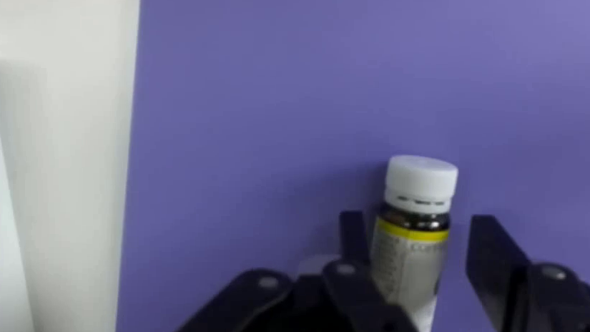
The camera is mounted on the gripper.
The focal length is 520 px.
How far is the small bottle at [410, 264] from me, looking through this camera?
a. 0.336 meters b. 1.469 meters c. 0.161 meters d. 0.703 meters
c. 0.161 meters
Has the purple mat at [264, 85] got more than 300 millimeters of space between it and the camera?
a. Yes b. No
b. No
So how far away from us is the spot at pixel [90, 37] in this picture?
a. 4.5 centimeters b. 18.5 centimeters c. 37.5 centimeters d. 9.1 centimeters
b. 18.5 centimeters
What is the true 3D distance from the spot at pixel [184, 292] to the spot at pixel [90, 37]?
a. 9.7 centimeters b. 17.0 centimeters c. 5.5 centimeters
a. 9.7 centimeters
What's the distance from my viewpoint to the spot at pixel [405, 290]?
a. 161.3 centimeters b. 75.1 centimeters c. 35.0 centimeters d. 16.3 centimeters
d. 16.3 centimeters
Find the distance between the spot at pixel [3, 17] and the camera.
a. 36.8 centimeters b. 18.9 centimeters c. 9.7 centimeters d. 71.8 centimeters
b. 18.9 centimeters
